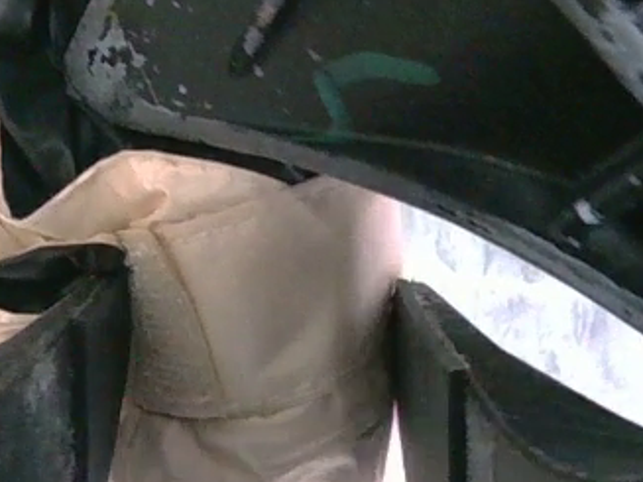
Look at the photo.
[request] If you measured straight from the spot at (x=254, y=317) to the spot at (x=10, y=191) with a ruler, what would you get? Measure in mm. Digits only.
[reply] 41
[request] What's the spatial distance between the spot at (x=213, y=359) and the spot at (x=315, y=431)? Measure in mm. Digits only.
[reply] 21
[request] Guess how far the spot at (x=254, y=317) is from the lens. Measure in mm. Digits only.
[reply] 125
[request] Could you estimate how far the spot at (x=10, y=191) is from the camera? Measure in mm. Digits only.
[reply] 124
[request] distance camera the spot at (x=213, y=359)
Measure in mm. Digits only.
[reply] 126
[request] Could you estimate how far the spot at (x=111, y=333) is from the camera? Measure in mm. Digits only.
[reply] 126
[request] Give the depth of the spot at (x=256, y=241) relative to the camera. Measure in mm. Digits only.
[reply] 121
